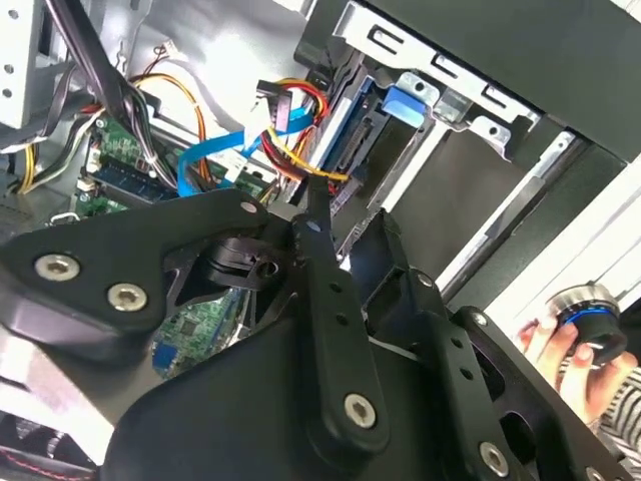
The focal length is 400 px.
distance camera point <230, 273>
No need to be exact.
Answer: 10 cm.
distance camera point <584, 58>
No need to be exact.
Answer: 13 cm.
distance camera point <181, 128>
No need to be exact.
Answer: 32 cm.
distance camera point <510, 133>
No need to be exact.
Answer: 16 cm.
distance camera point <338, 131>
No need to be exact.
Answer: 17 cm.
